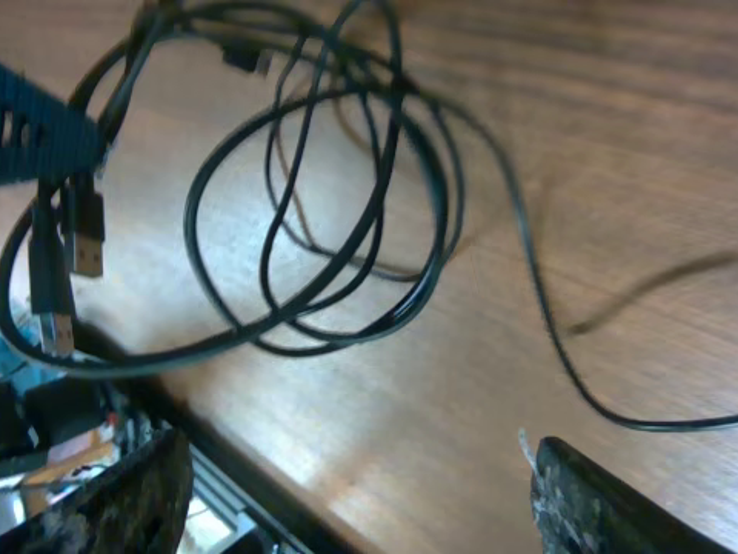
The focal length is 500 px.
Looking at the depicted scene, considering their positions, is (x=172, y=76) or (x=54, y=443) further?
(x=54, y=443)

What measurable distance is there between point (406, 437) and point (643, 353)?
5.66 inches

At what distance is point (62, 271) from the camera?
15.8cm

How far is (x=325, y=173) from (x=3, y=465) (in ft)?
1.265

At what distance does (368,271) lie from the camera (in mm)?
280

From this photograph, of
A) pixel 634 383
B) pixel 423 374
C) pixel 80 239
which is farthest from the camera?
pixel 423 374

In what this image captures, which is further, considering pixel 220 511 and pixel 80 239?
pixel 220 511

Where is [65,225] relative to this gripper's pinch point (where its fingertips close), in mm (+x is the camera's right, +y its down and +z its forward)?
(-98, -51, 65)

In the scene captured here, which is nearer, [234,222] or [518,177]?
[518,177]

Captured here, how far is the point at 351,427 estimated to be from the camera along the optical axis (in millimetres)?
323

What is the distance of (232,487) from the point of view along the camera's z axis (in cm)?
40.4

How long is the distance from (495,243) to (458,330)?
0.164 feet

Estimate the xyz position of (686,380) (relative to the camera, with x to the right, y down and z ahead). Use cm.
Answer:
(12.4, 4.0, 19.3)

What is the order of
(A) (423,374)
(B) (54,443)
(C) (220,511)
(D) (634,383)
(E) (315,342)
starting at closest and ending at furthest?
(D) (634,383) < (A) (423,374) < (E) (315,342) < (C) (220,511) < (B) (54,443)

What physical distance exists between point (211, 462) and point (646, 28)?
414 mm

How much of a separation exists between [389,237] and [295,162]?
3.09 inches

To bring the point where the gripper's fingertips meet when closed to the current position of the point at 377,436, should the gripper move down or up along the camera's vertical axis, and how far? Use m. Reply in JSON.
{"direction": "down", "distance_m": 0.064}

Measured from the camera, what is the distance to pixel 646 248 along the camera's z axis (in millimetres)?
191

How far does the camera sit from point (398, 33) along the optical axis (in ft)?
0.770

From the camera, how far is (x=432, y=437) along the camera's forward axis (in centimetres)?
28.1

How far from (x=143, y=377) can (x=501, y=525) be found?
382 mm

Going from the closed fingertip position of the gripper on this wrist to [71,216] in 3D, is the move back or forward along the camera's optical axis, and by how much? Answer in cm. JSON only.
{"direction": "forward", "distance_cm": 6.5}

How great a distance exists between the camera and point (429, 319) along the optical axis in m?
0.264

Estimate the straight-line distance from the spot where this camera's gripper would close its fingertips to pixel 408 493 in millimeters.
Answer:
232

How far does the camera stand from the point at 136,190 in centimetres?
42.4

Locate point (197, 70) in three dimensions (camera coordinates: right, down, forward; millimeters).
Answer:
(-116, -140, 335)

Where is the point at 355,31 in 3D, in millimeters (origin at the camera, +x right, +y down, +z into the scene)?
(-7, -123, 249)
